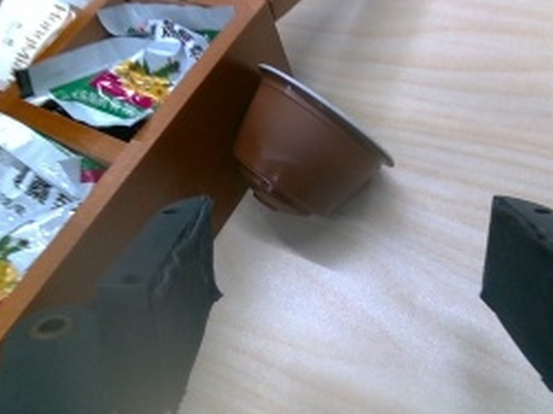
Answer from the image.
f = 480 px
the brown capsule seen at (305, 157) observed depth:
14.1 cm
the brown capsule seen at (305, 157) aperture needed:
4.2 cm
